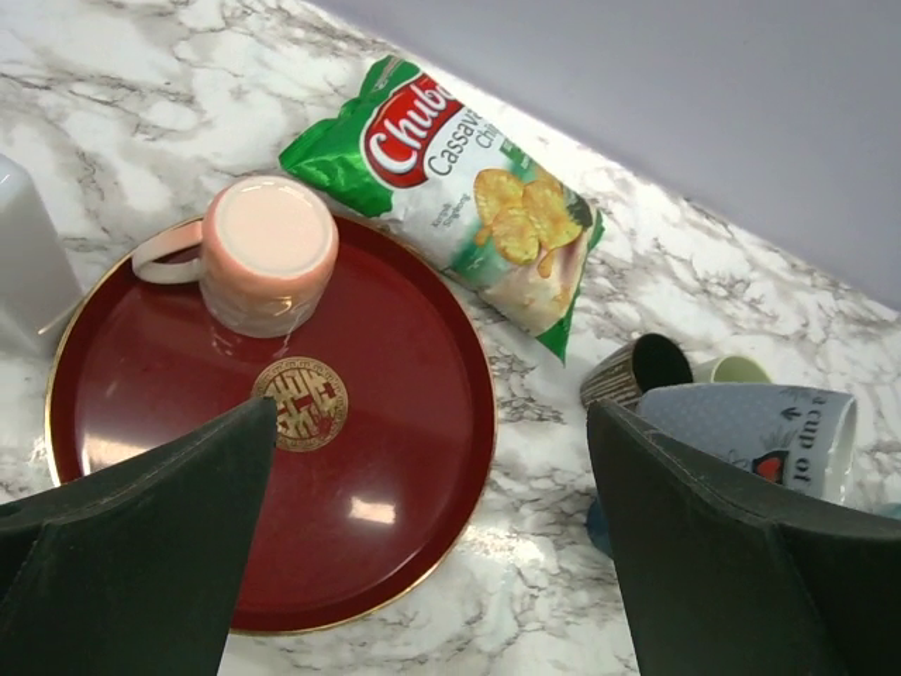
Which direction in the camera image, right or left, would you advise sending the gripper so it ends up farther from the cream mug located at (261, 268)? right
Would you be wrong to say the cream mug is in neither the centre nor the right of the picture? no
